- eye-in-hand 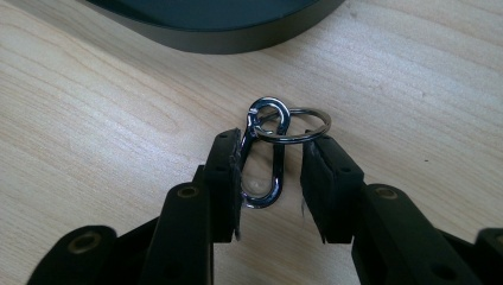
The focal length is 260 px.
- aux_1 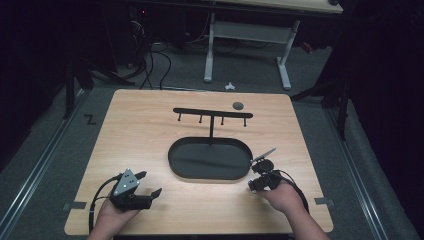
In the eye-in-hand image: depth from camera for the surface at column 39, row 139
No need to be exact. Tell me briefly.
Around 5 inches.
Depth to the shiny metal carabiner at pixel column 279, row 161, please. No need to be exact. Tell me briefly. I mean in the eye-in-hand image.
Roughly 4 inches.
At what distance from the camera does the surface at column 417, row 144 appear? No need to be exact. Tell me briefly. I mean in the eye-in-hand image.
Close to 4 inches.
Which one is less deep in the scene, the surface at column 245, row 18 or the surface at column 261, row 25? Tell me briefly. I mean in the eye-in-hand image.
The surface at column 261, row 25 is closest.
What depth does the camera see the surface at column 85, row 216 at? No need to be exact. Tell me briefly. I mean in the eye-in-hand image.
Maybe 5 inches.
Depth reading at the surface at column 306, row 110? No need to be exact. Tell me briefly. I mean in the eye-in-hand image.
Around 5 inches.
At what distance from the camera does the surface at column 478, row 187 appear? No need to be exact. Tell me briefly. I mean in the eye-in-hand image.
4 inches from the camera.
